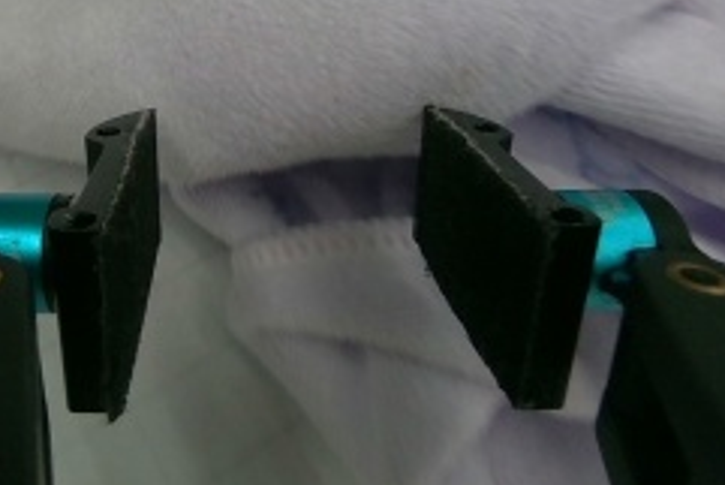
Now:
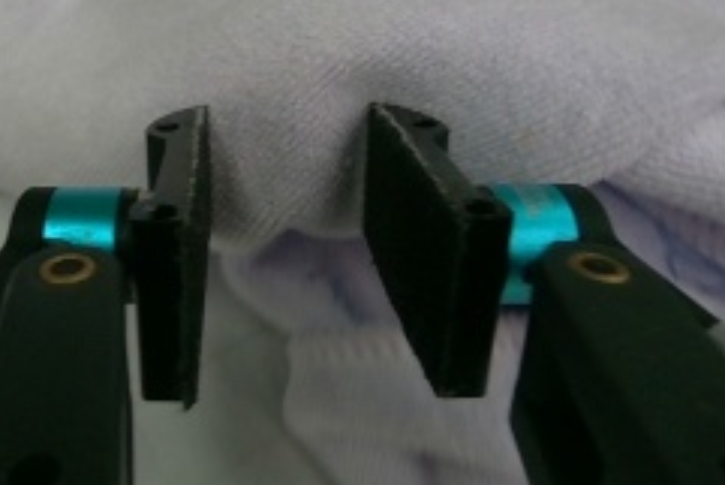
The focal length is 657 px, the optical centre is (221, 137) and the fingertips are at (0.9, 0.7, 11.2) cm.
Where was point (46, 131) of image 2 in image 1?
[0, 93]
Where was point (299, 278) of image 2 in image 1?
[242, 195]
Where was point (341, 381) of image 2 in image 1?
[273, 279]
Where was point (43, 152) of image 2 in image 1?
[0, 112]
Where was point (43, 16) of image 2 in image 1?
out of view
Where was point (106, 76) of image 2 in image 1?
[52, 43]
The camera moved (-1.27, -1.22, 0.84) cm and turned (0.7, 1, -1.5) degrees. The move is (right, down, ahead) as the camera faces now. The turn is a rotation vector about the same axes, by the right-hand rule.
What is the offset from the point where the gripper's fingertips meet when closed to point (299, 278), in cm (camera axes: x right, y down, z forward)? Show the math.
Same point in image 1: (242, 195)
Lens distortion: small
Corrected for the turn = (242, 195) rotated by (-0.7, -1, 1.5) degrees = (229, 203)
Disparity in y = 203 - 278 = -75 px
Pixels from centre = 203 - 137 = 66 px
Depth = (focal length · move down - pixels from centre · move ahead) / disparity = (657 · (-1.22) - 66 · 0.84) / (-75) = (-801.54 - 55.44) / (-75) = -856.98 / (-75) = 11.4 cm
Right of the camera = (x - centre x) · depth / focal length = (299 - 221) · 11.4 / 657 = 1.4 cm
Down from the camera = (y - centre y) · depth / focal length = (278 - 137) · 11.4 / 657 = 2.4 cm
From the fingertips = (right, down, depth) - fingertips = (1.4, 2.4, 11.4) - (0.9, 0.7, 11.2) = (0.5, 1.7, 0.2) cm
Would the fingertips close on that exact spot? maybe
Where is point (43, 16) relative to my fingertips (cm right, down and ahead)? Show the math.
Same point in image 1: out of view, so can't triangulate
Depth by eye ≈ 15.9 cm
Right of the camera = (x - centre x) · depth / focal length = (43 - 221) · 15.9 / 657 = -4.3 cm
Down from the camera = (y - centre y) · depth / focal length = (16 - 137) · 15.9 / 657 = -2.9 cm
From the fingertips = (right, down, depth) - fingertips = (-4.3, -2.9, 15.9) - (0.9, 0.7, 11.2) = (-5.2, -3.6, 4.7) cm
Would the fingertips close on that exact spot? no
